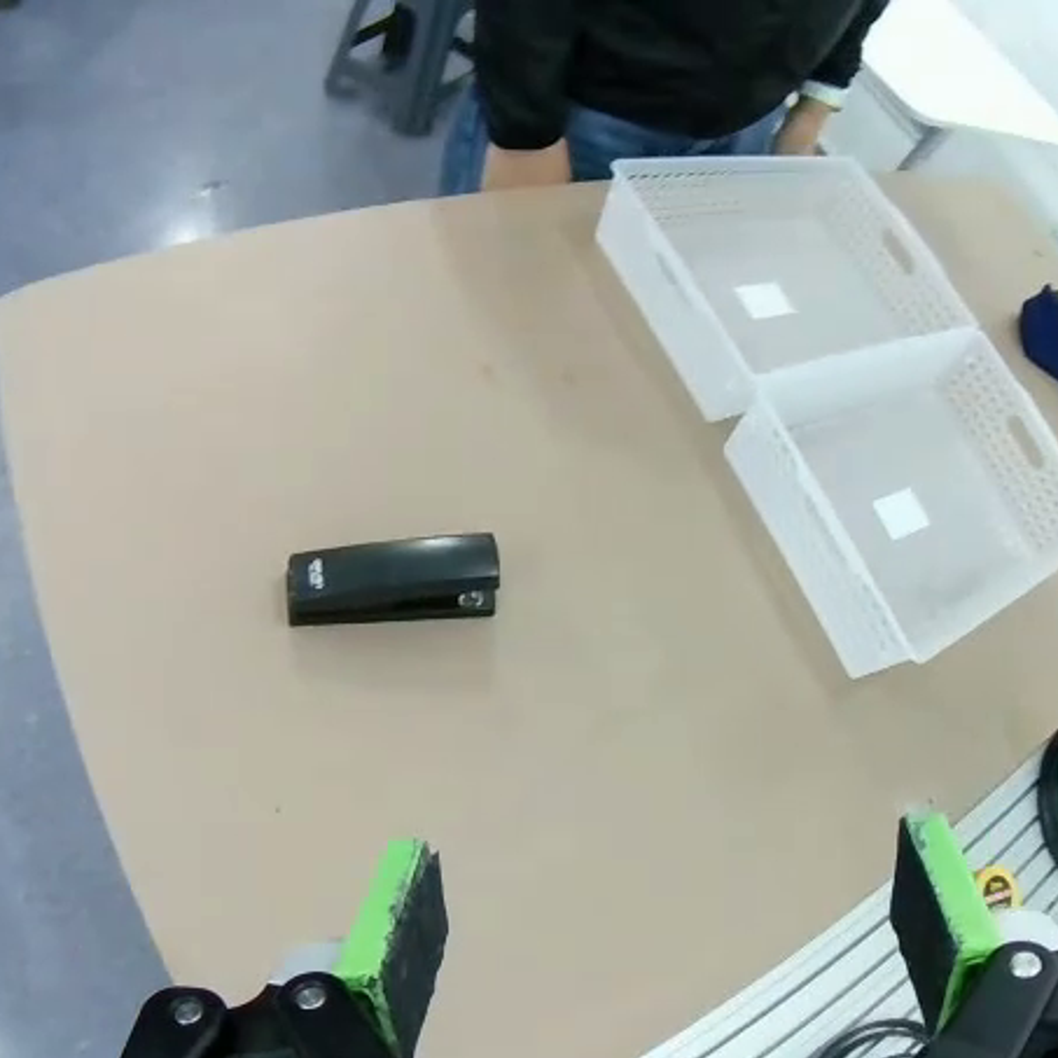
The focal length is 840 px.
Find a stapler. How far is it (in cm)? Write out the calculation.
Position in the image: (393, 582)
Opposite edges: (285, 585), (498, 574)
Size in pixels = √((498 - 285)² + (585 - 574)²) = 213 px
Actual size ≈ 11.4 cm
Depth = focal length × actual size / size in pixels = 840 × 11.4 / 213 = 45.0 cm
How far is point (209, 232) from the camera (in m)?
1.51
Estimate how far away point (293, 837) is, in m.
0.41
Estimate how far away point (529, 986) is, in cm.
42.3
